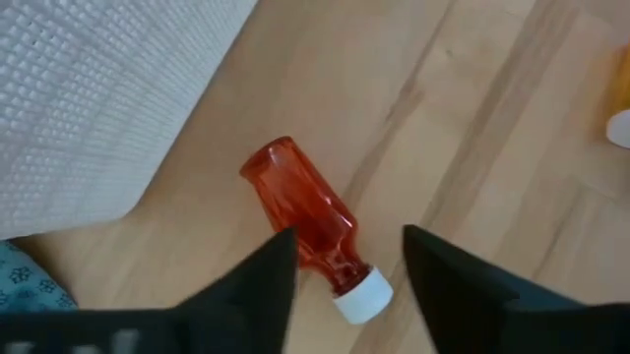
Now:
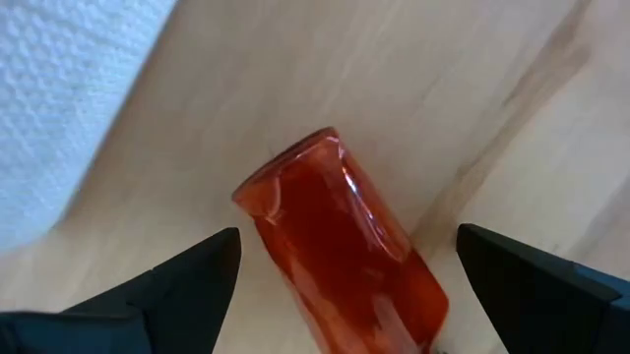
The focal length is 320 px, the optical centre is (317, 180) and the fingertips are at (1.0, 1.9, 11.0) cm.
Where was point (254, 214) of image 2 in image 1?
[252, 181]
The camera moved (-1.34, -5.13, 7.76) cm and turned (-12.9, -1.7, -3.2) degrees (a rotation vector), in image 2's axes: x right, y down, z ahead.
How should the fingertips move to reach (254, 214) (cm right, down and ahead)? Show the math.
In image 1: (252, 181)
Lens distortion: small
With the camera's turn undone = (252, 181) rotated by (12.9, 1.7, 3.2) degrees = (262, 105)
Parallax in y = 105 − 214 = -109 px
Pixels from centre = 105 − 180 = -75 px
Depth = (focal length × move down − pixels from centre × move ahead) / parallax = (320 × (-5.13) − (-75) × 7.76) / (-109) = (-1641.6 − (-582)) / (-109) = -1059.6 / (-109) = 9.7 cm
Right of the camera = (x − centre x) × depth / focal length = (254 − 317) × 9.7 / 320 = -1.9 cm
Down from the camera = (y − centre y) × depth / focal length = (214 − 180) × 9.7 / 320 = 1.0 cm
From the fingertips = (right, down, depth) − fingertips = (-1.9, 1.0, 9.7) − (1.0, 1.9, 11.0) = (-2.9, -0.9, -1.3) cm
Between the fingers? maybe
